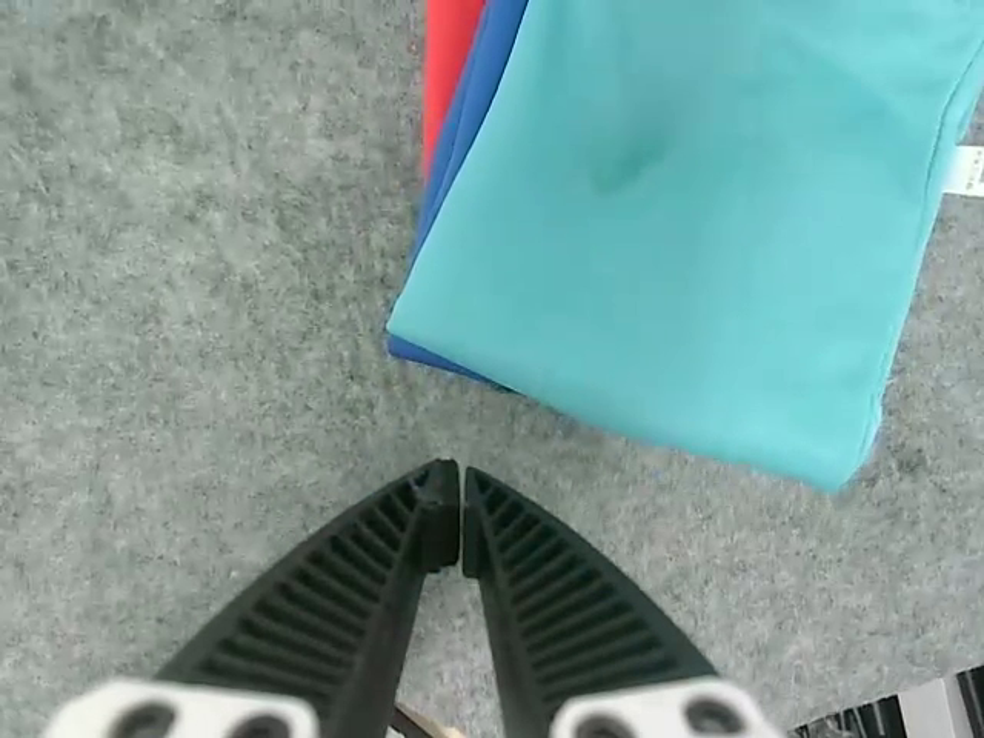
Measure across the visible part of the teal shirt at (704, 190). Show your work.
True span ~ 16.0 cm
Edges: (426, 115), (923, 250)
Span in pixels = sqrt((923 - 426)**2 + (250 - 115)**2) = 515 px
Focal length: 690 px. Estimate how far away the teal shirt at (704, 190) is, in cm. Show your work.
Depth = focal length * true span / span in pixels = 690 * 16.0 / 515 = 21.4 cm
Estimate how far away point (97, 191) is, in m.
0.247
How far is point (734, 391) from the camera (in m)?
0.196
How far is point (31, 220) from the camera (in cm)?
24.6
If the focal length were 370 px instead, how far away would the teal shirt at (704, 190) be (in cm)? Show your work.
Depth = focal length * true span / span in pixels = 370 * 16.0 / 515 = 11.5 cm
